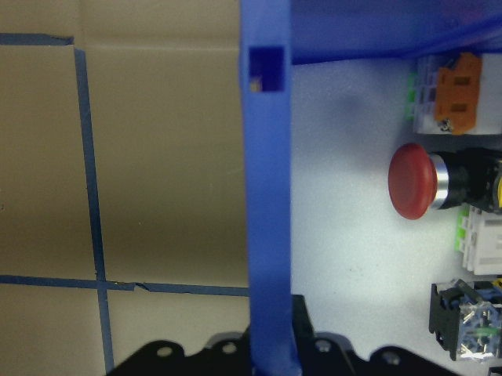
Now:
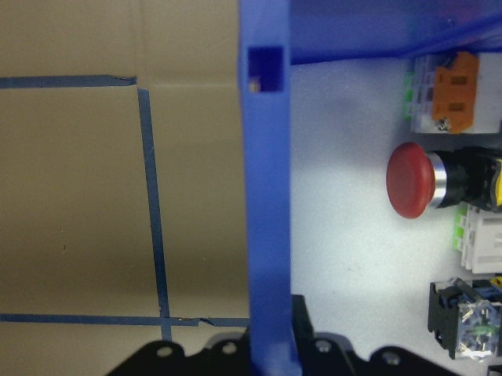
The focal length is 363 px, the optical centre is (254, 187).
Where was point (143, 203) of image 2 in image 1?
[79, 165]
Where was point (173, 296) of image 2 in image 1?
[109, 260]
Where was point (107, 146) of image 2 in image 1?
[43, 105]
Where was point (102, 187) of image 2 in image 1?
[39, 147]
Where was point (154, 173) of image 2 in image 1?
[90, 135]
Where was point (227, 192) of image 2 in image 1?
[162, 157]
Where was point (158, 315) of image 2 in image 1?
[94, 278]
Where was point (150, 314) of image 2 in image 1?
[86, 277]
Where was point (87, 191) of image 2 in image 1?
[24, 151]
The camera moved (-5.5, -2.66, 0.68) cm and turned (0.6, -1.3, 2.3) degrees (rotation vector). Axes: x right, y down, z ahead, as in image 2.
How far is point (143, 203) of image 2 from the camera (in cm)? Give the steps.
In image 1: (79, 165)
Lens distortion: small
Without the rotation = (79, 165) rotated by (-0.6, 1.3, -2.3) degrees = (88, 176)
Shift in x = 88 − 143 = -55 px
Pixels from centre = 88 − 254 = -166 px
Depth = (focal length × move right − pixels from centre × move ahead) / shift = (363 × (-5.5) − (-166) × 0.68) / (-55) = (-1996.5 − (-112.88)) / (-55) = -1883.62 / (-55) = 34.2 cm
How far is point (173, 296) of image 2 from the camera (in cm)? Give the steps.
In image 1: (109, 260)
Lens distortion: small
Without the rotation = (109, 260) rotated by (-0.6, 1.3, -2.3) degrees = (121, 269)
Shift in x = 121 − 173 = -52 px
Pixels from centre = 121 − 254 = -133 px
Depth = (focal length × move right − pixels from centre × move ahead) / shift = (363 × (-5.5) − (-133) × 0.68) / (-52) = (-1996.5 − (-90.44)) / (-52) = -1906.06 / (-52) = 36.7 cm
